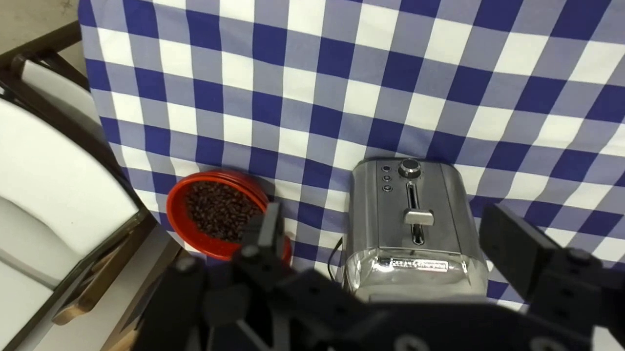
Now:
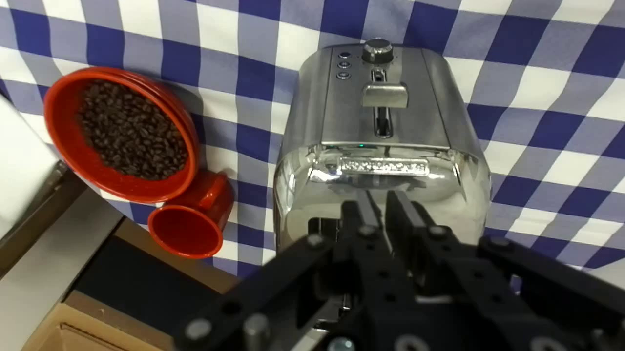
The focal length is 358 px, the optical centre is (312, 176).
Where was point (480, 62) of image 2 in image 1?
[483, 168]
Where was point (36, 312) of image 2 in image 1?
[99, 336]
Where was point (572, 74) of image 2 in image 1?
[550, 178]
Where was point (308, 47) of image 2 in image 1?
[358, 155]
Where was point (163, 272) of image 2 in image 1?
hidden
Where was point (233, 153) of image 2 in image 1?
[294, 221]
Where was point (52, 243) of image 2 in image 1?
hidden
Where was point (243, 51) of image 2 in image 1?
[310, 156]
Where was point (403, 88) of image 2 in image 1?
[431, 214]
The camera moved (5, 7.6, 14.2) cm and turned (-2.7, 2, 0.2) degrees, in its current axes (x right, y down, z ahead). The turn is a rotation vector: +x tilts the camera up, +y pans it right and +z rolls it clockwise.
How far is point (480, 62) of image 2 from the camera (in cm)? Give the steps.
Match in image 1: (483, 168)
Lens distortion: small
With the camera's turn undone = (483, 168) rotated by (2.7, -2, -0.2) degrees = (468, 151)
Parallax in y = 151 - 62 = 89 px
Pixels from centre = 151 - 176 = -25 px
Depth = (focal length * move down - pixels from centre * move ahead) / parallax = (358 * 7.6 - (-25) * 14.2) / 89 = (2720.8 - (-355)) / 89 = 3075.8 / 89 = 34.6 cm
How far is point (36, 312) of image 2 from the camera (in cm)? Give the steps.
Match in image 1: (99, 336)
Lens distortion: small
With the camera's turn undone = (99, 336) rotated by (2.7, -2, -0.2) degrees = (87, 320)
Parallax in x = 87 - 36 = 51 px
Pixels from centre = 87 - 312 = -225 px
Depth = (focal length * move right - pixels from centre * move ahead) / parallax = (358 * 5 - (-225) * 14.2) / 51 = (1790 - (-3195)) / 51 = 4985 / 51 = 97.7 cm
